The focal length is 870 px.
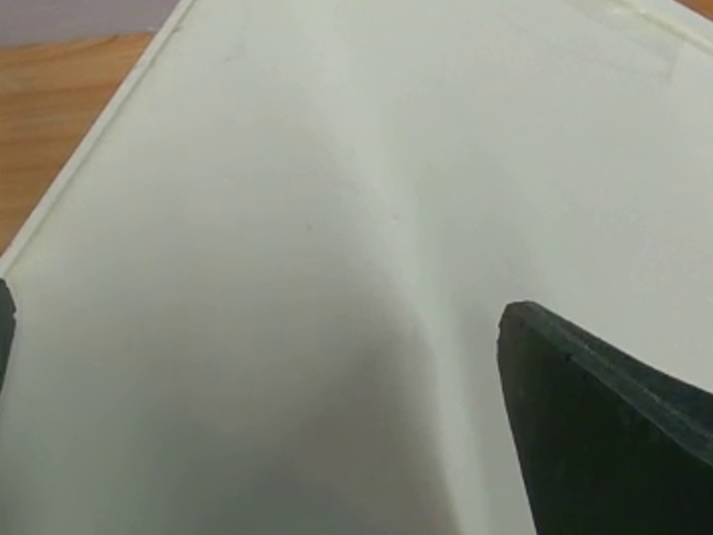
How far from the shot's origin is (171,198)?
168 mm

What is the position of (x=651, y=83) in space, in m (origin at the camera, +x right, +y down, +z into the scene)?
(0.069, -0.044, 0.213)

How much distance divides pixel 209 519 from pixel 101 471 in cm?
2.1

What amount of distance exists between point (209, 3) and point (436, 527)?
11.7cm

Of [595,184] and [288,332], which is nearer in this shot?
[288,332]

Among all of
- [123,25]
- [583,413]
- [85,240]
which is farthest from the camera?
[123,25]

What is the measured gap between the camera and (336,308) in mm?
173

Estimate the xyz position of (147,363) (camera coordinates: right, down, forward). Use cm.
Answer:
(-3.9, 1.8, 15.8)

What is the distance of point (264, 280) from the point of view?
169 millimetres

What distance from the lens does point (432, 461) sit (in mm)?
170

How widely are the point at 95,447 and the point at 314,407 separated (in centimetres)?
4.1

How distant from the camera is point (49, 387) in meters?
0.151

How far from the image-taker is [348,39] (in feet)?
0.631

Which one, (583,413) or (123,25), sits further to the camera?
(123,25)

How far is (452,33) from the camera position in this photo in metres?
0.201

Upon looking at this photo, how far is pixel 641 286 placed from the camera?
193 millimetres

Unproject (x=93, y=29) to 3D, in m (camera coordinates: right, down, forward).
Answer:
(-0.138, -0.124, 0.434)

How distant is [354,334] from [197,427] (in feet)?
0.116

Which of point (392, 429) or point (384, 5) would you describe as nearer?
point (392, 429)

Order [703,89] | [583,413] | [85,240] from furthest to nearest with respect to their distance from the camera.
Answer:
[703,89] → [85,240] → [583,413]

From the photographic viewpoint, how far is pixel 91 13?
42.2 centimetres
